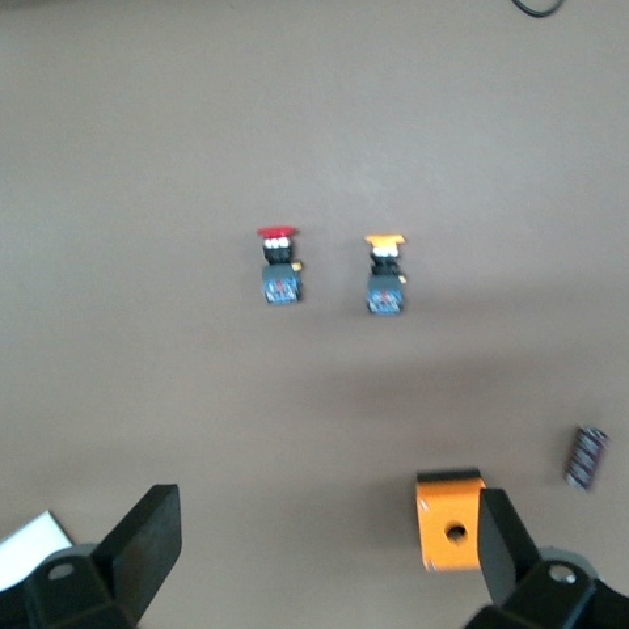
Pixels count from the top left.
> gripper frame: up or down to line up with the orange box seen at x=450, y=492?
down
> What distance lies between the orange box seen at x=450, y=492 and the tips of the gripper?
39.1 cm
